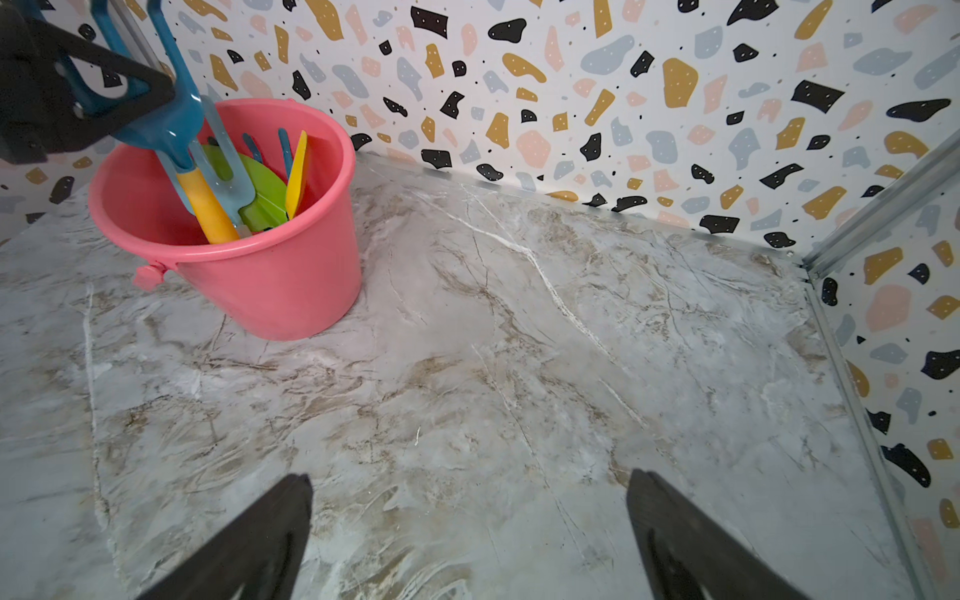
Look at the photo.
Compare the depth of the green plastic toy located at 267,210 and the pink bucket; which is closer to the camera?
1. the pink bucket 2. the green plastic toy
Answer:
1. the pink bucket
